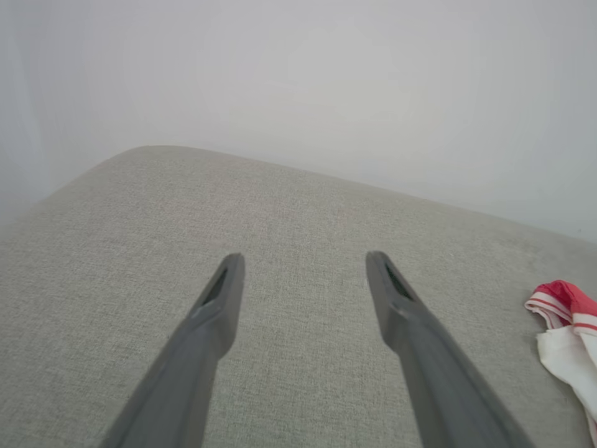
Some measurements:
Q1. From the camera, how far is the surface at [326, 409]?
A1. 18.7cm.

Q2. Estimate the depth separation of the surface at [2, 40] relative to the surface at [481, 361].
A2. 33.3cm.

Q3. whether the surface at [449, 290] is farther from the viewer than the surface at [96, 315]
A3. Yes.

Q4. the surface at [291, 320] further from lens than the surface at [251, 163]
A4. No.

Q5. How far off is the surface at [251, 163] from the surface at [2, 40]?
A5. 57.7cm.

